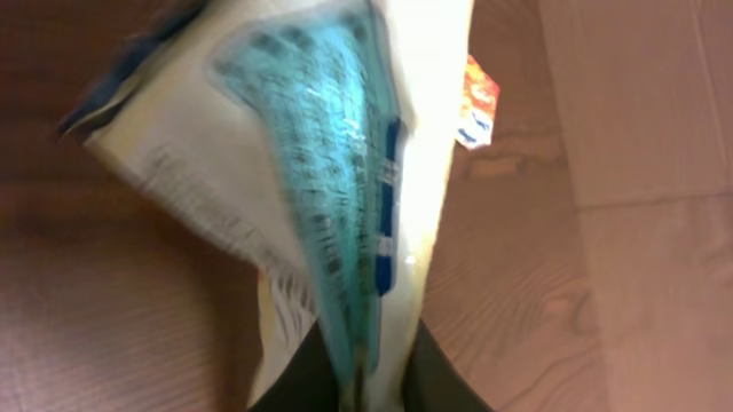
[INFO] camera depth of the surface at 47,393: 5.7 in.
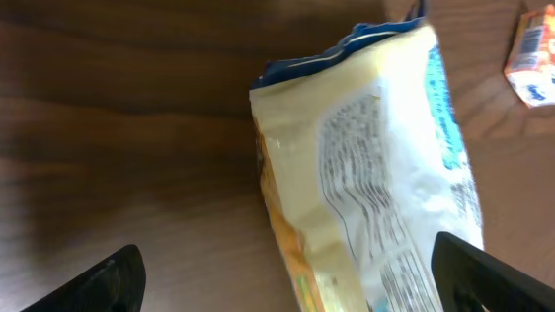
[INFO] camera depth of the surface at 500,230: 11.0 in.
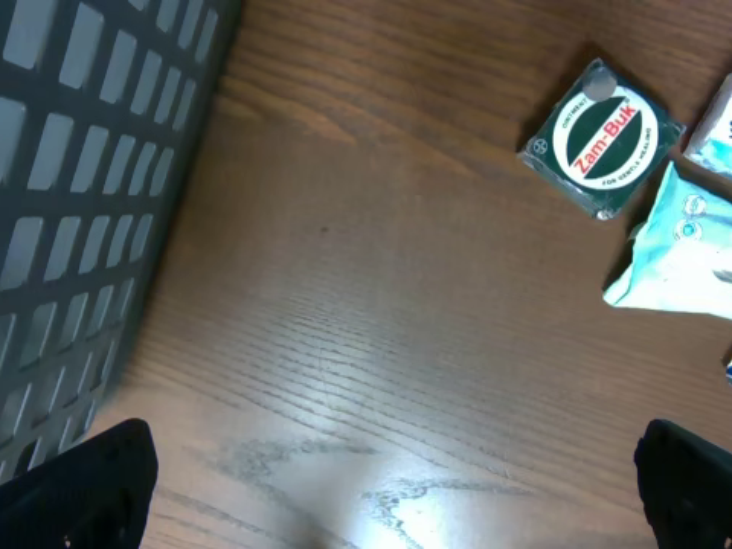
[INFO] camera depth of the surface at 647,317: 11.4 in.
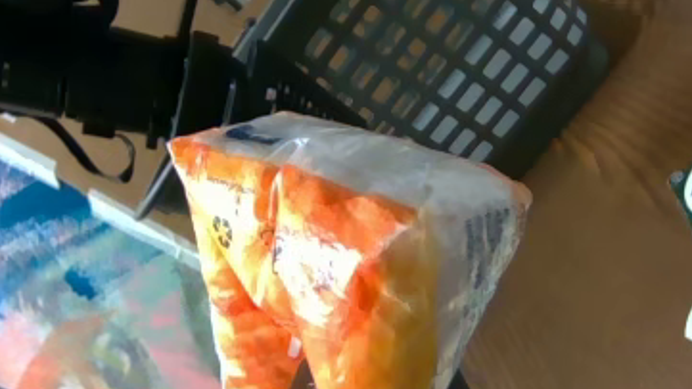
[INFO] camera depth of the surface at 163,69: 13.0 in.
